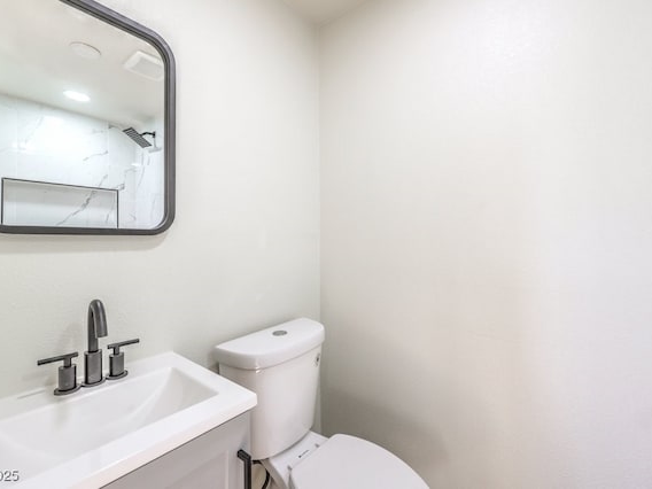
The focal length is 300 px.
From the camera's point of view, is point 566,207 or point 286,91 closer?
point 566,207

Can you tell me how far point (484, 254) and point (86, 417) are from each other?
1.30 meters

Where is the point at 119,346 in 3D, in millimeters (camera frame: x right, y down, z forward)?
(-580, 286, 838)

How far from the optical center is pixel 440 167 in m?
1.22

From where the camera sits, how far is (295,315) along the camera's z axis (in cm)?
147

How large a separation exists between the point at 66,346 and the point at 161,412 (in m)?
0.32

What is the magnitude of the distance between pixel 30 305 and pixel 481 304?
1392 mm

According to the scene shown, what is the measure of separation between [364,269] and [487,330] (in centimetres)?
55

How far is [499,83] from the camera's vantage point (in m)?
1.09

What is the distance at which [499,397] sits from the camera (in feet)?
3.63

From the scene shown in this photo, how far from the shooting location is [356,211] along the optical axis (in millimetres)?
1462

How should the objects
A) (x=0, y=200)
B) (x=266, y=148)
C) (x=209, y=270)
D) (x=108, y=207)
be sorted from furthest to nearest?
(x=266, y=148) → (x=209, y=270) → (x=108, y=207) → (x=0, y=200)

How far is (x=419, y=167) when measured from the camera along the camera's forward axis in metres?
1.27

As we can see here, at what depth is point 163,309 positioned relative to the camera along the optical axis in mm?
998

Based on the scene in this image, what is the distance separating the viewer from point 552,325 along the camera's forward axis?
102 centimetres

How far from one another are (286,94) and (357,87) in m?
0.34

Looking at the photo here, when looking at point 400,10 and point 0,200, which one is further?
point 400,10

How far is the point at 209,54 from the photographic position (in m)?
1.12

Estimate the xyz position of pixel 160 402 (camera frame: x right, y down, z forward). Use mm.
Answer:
(-469, 445, 844)

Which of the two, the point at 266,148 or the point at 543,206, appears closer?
the point at 543,206

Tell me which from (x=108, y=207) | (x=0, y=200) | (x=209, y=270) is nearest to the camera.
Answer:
(x=0, y=200)

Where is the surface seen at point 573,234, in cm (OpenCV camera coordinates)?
(79, -3, 98)

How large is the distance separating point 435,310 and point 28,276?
4.30 feet
